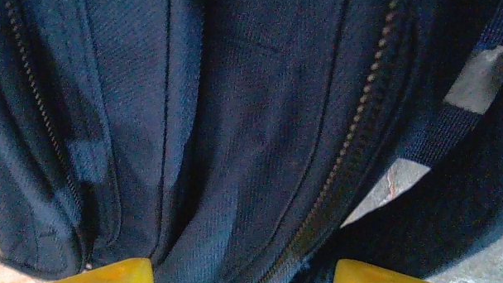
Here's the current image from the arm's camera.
Query: Which border of the frame, right or left, lies nearest the large navy-blue fabric backpack at <139, 61>?
Result: left
Query: If only the right half of the picture were kept, would the zipper at <375, 90> be cropped out?
Result: no
